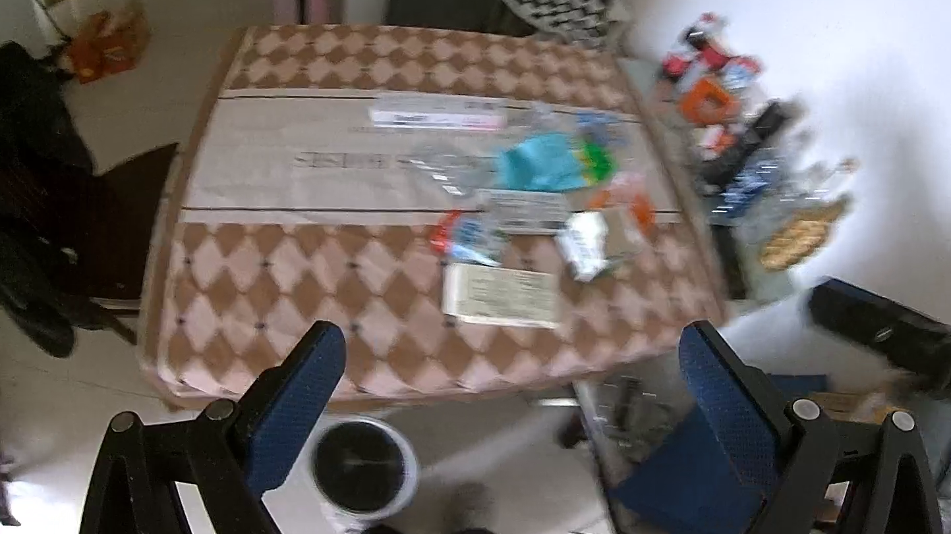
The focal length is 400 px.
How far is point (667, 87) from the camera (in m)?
0.865
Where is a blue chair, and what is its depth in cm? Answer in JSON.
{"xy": [692, 477], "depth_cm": 57.4}
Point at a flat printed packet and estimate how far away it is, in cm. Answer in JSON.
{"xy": [501, 295], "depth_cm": 45.4}
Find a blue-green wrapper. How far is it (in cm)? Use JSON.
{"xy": [534, 164], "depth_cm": 57.7}
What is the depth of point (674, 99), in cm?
84.8
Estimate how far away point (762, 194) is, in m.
0.646
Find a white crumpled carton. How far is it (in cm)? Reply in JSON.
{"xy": [584, 243], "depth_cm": 48.0}
